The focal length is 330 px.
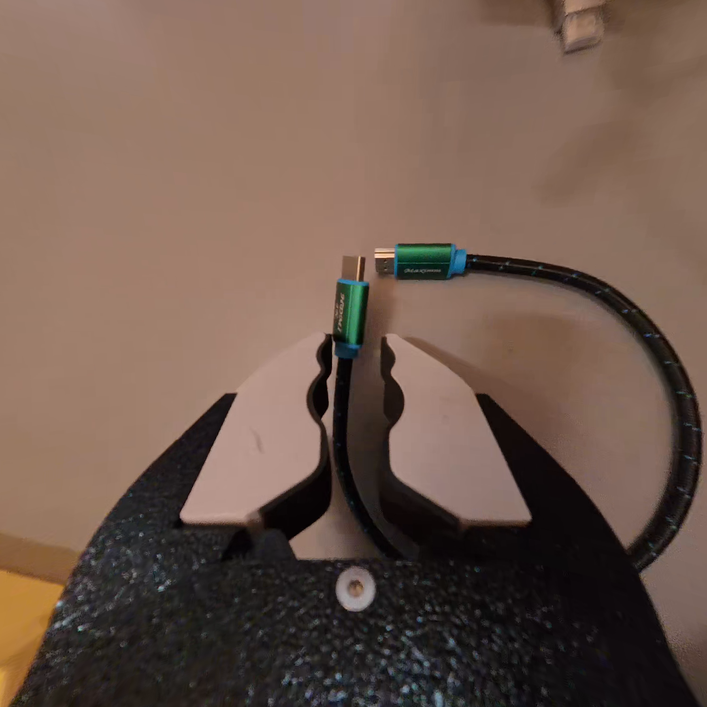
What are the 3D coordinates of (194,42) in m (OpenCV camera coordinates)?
(-0.090, -0.175, 0.195)

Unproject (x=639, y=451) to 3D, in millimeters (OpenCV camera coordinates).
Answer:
(131, 46, 145)

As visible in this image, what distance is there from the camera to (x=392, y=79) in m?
0.176

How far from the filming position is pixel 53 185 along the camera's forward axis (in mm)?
200

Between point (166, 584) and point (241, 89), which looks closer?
point (166, 584)

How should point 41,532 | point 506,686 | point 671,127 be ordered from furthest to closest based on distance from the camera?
point 41,532 > point 671,127 > point 506,686

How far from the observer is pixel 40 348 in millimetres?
192

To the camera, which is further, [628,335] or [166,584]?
[628,335]

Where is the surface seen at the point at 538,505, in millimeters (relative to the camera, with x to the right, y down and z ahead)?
(37, 31, 63)

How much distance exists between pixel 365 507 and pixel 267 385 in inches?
3.84

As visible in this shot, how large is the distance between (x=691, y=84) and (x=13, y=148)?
0.366 metres

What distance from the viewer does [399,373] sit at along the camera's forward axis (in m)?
0.102

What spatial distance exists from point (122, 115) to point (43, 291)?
0.112 m

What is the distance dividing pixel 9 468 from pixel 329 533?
189 mm

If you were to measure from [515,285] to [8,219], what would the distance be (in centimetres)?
29.3

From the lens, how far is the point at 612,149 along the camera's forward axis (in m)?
0.157

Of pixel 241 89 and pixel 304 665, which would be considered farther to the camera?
pixel 241 89

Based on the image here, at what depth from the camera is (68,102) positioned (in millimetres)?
203

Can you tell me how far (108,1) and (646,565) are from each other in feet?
1.353

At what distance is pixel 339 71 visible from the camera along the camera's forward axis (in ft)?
0.592

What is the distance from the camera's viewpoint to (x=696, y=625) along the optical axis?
13.6cm

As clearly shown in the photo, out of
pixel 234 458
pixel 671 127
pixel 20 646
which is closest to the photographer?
pixel 234 458

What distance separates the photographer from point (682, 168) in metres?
0.152
